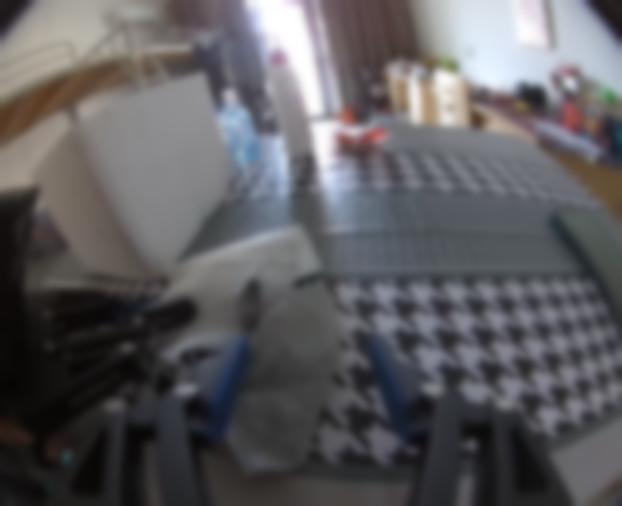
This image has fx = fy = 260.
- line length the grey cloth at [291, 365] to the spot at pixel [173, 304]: 97 mm.
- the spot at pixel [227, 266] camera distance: 178 mm.
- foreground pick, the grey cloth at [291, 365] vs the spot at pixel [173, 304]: The grey cloth at [291, 365].
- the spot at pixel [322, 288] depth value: 147 mm.
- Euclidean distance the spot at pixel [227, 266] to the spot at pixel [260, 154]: 306 mm.
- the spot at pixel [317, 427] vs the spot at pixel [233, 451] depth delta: 22 mm.
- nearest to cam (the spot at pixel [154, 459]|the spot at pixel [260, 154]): The spot at pixel [154, 459].
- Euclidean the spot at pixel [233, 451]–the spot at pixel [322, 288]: 98 mm.
